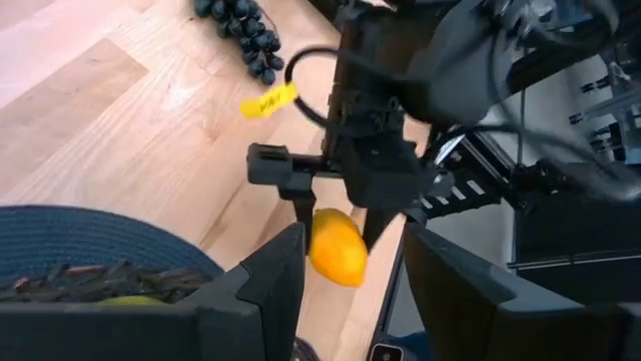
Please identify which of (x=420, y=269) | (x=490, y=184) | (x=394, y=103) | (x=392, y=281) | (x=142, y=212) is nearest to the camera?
(x=420, y=269)

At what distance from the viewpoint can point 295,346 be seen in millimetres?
221

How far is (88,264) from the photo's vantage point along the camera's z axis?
9.93 inches

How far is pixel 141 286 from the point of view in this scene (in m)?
0.189

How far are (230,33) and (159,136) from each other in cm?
16.4

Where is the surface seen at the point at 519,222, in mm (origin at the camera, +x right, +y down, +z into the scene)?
(1380, 269, 2265)

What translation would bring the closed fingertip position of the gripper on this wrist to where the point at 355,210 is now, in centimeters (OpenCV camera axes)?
(3.2, 1.5, 31.8)

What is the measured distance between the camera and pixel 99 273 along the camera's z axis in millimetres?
171

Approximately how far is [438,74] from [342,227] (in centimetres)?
17.3

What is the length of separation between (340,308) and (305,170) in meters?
0.192

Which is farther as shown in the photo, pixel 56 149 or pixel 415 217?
pixel 415 217

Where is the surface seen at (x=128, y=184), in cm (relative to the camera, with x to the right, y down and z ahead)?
(-17.4, 0.0, 28.9)

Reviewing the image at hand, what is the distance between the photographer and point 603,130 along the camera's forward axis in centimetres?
351.9

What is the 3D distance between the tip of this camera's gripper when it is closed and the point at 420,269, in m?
0.026

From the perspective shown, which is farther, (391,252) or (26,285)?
(391,252)

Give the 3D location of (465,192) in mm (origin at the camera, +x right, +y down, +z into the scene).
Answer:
(302, 17, 687)

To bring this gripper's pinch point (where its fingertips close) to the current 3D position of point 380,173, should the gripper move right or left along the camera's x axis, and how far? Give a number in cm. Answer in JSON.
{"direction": "right", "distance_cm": 2.8}

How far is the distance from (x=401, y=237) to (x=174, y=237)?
0.303 metres

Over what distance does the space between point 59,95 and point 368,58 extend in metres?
0.265

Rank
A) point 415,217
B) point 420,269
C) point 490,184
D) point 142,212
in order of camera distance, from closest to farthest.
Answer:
1. point 420,269
2. point 142,212
3. point 415,217
4. point 490,184

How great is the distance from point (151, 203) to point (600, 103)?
482.2 cm

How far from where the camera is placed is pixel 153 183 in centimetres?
30.0

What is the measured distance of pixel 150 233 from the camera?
0.932ft

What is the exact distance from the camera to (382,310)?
0.407 m

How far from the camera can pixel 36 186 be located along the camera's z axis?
0.251 metres

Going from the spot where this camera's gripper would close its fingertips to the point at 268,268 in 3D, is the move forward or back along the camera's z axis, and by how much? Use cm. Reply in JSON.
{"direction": "back", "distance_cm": 3.6}
